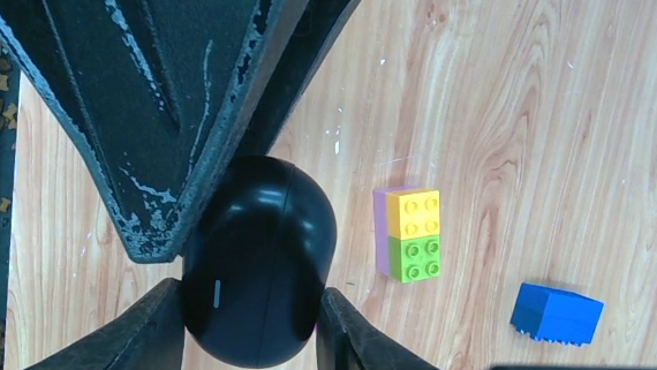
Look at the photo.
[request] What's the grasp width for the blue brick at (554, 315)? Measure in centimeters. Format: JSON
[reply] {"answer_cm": 4.4}
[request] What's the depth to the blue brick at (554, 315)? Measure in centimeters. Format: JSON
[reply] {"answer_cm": 41.3}
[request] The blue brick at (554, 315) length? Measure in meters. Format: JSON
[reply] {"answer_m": 0.071}
